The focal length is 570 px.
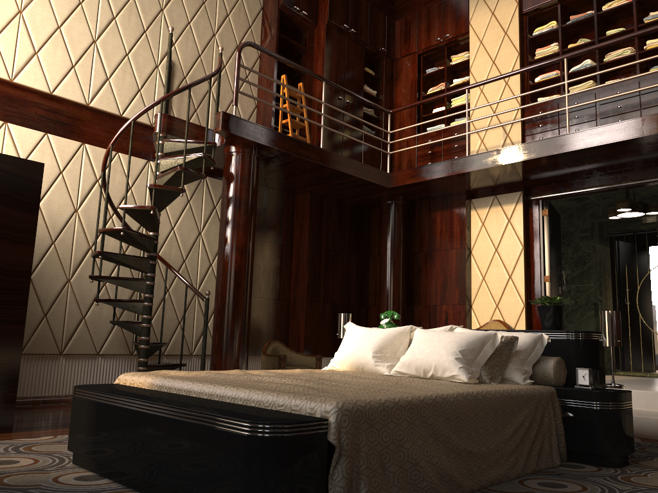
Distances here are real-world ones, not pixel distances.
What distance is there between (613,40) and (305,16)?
3.30m

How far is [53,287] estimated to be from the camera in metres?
4.55

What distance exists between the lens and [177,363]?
4.73 meters

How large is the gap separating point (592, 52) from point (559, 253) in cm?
213

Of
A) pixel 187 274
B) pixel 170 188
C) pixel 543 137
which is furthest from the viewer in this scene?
pixel 543 137

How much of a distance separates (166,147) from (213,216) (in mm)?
1142

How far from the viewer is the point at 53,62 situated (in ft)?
15.4

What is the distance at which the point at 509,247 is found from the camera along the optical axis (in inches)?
231

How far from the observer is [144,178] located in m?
5.21

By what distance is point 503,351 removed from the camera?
292 cm

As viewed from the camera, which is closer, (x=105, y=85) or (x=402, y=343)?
(x=402, y=343)

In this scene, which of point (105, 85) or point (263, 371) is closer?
point (263, 371)

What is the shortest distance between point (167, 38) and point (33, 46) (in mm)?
1290

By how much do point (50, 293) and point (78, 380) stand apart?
75 cm

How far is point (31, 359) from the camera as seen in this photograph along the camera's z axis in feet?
14.5

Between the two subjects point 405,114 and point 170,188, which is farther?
point 405,114

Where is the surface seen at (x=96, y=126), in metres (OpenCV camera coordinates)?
(-2.05, -1.06, 5.03)

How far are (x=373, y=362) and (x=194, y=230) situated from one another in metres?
2.99

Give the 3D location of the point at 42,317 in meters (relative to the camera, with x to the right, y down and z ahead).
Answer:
(-2.25, 0.56, 4.47)

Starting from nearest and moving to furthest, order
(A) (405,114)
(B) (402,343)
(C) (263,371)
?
(C) (263,371), (B) (402,343), (A) (405,114)

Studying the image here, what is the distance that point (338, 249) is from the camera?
6640mm

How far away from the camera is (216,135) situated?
501cm

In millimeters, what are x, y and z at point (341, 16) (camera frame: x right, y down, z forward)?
(147, -2707, 6695)
